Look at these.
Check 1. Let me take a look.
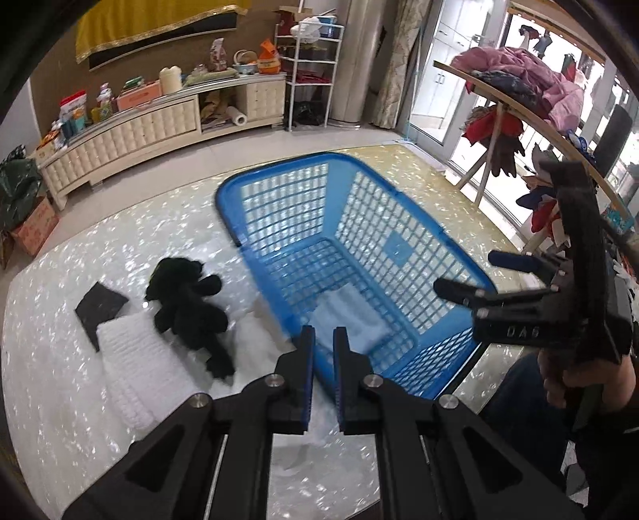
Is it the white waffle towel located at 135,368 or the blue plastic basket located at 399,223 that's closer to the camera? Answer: the white waffle towel
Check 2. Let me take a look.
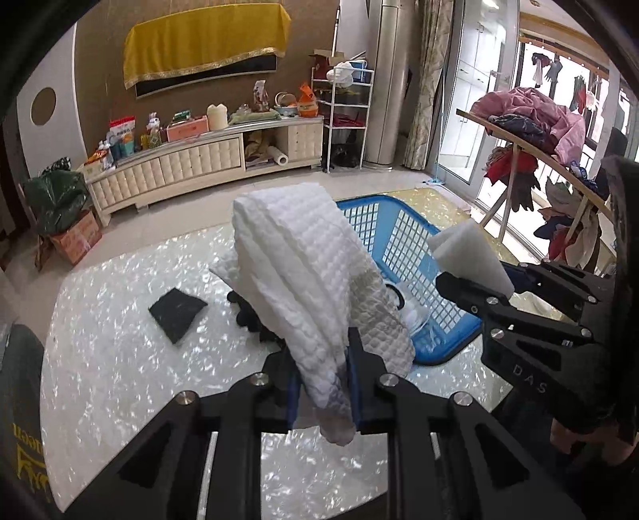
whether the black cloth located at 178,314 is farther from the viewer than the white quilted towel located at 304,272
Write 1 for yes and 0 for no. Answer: 1
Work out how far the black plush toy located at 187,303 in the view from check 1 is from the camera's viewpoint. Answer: 0.227 meters
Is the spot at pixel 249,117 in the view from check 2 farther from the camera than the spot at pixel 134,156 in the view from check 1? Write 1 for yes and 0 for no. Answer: 1
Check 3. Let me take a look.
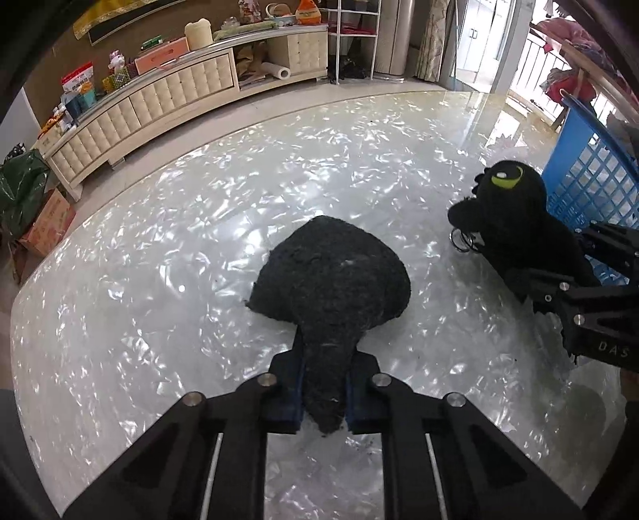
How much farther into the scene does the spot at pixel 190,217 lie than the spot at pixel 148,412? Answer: 0.070 meters
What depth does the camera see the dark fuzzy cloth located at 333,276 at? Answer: 0.109 meters
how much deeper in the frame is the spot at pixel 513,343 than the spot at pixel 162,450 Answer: 0.087 meters
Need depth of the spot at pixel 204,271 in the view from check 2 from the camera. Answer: 0.419 meters
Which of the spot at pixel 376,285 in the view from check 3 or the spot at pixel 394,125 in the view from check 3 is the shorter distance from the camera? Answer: the spot at pixel 376,285 in the view from check 3
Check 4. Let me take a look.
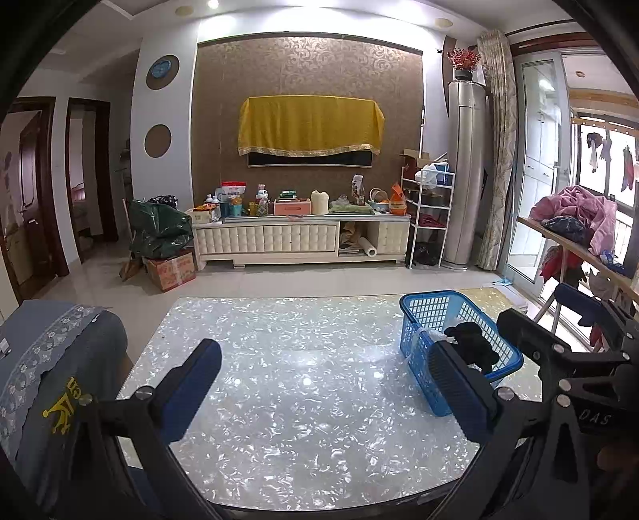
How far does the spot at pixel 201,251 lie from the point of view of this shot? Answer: 1.709 meters
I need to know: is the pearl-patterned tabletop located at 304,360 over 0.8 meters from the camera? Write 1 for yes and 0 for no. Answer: 0
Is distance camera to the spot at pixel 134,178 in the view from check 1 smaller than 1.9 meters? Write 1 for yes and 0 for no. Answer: 1
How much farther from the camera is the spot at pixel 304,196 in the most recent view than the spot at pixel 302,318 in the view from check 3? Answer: 1.821 meters
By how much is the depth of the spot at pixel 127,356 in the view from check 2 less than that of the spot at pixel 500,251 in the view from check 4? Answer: 1.532 meters
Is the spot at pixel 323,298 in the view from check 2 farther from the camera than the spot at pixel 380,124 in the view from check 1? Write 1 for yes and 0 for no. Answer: 0
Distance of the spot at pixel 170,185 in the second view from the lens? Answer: 1.283 meters
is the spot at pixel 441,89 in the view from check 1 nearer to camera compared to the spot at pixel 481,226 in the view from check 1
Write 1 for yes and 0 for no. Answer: 0
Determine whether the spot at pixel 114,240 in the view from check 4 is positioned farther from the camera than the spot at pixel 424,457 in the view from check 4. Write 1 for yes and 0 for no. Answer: 1
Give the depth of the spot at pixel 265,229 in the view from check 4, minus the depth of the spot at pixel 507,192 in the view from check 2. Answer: 0.983 meters
